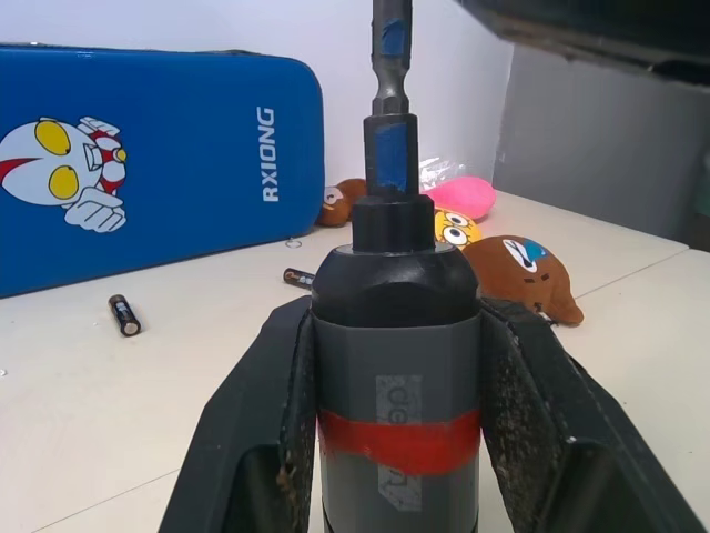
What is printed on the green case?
The case is blue; it shows a cartoon figure and "RXIONG".
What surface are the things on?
A pale, cream-coloured tabletop.
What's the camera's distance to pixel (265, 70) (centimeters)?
42.0
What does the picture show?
A gripper holds a dark grey and black tool with a red band above a pale table, with a blue case, batteries and plush toys behind it.
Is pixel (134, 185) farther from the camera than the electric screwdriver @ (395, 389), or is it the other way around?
pixel (134, 185)
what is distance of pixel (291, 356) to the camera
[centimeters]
7.4
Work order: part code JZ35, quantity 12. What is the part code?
The part code is JZ35.
